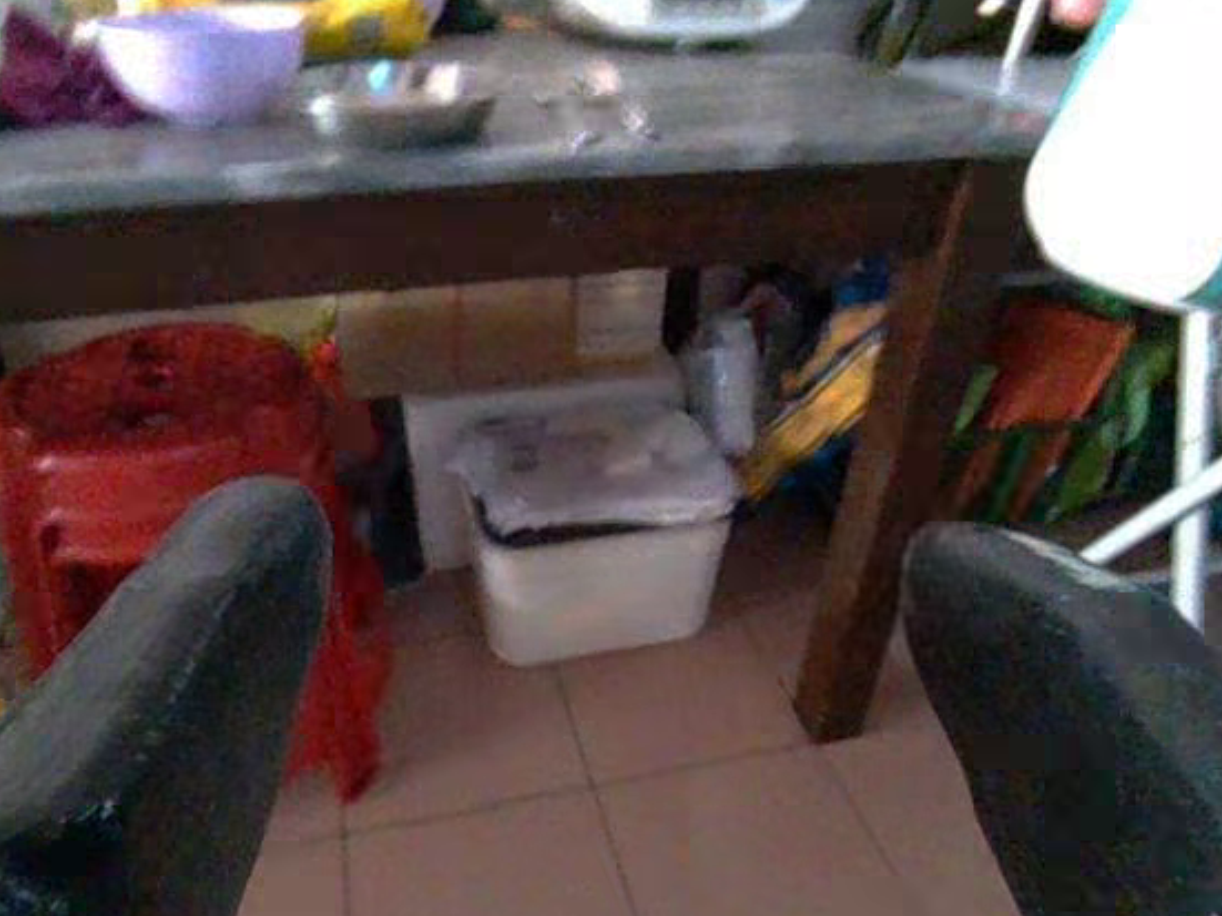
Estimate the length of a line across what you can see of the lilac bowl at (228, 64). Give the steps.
True span ~ 12.2 cm
Edge pixels: (112, 75), (300, 58)
Apparent span = sqrt((300 - 112)**2 + (75 - 58)**2) = 189 px
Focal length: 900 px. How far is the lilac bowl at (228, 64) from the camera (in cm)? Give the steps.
Distance = focal length * true span / apparent span = 900 * 12.2 / 189 = 58.1 cm
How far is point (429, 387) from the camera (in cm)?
114.3
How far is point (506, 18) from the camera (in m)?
1.00
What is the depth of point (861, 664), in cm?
97.7
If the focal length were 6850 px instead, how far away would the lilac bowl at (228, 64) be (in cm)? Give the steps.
Distance = focal length * true span / apparent span = 6850 * 12.2 / 189 = 442.2 cm
